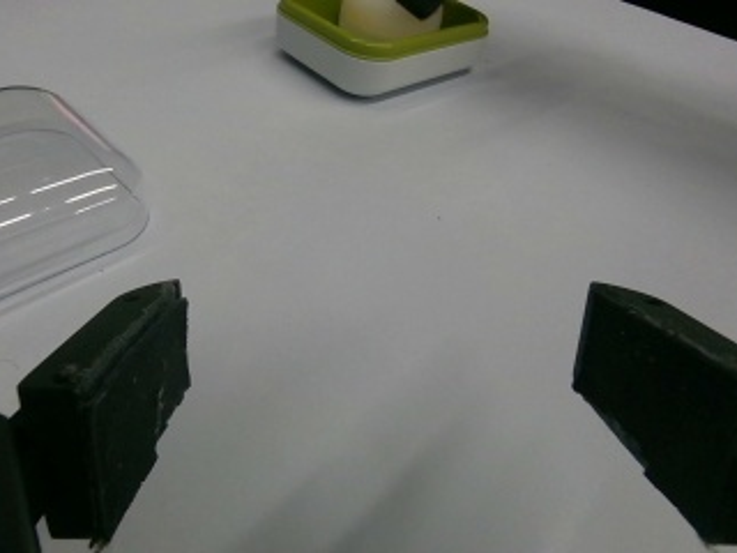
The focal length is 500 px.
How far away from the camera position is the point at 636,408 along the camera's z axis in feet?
0.283

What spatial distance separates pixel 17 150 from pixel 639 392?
0.252 m

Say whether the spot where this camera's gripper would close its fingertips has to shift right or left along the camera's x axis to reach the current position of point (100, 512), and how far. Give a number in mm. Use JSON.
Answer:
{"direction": "left", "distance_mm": 38}

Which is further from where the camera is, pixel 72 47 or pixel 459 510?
pixel 72 47

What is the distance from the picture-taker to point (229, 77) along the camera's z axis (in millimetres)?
299

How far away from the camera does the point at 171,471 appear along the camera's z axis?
0.463ft

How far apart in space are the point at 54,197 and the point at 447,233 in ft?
0.568

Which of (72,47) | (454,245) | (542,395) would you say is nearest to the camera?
(542,395)

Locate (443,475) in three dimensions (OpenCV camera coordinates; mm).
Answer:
(23, 62, 158)

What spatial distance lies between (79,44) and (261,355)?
0.248 m

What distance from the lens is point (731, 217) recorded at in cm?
29.9

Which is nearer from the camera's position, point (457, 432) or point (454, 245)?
point (457, 432)

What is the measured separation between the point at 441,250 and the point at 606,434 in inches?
3.86

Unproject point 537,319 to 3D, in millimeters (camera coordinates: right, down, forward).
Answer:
(70, 18, 212)

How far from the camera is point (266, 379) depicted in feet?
0.549

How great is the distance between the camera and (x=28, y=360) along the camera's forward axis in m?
0.153

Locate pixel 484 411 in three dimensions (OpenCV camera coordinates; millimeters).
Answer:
(40, 47, 177)

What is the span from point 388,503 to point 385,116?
224mm

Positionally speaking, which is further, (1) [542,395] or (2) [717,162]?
(2) [717,162]

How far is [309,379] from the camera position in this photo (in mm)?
171

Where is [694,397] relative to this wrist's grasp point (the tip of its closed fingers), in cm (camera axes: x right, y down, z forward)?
(4.5, 1.0, -3.8)

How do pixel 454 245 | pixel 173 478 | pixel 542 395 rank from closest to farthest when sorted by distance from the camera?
pixel 173 478 → pixel 542 395 → pixel 454 245

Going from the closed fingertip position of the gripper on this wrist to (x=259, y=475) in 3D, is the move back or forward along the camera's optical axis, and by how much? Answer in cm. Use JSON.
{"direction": "forward", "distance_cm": 3.2}

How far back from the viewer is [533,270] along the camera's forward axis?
23.2cm

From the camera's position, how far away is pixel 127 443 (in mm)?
70

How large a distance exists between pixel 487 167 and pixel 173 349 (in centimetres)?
23.5

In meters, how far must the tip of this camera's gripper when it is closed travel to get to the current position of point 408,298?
0.092
